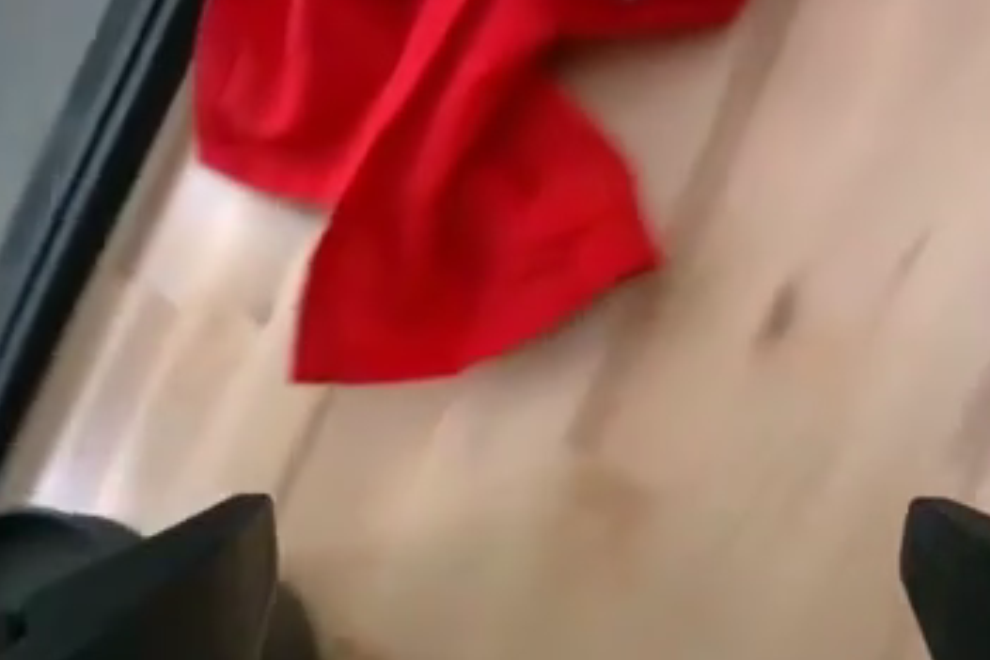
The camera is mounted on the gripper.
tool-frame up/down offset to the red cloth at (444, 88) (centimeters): up: 4.0
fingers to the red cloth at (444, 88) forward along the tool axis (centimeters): 25.9
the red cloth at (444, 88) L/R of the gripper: left
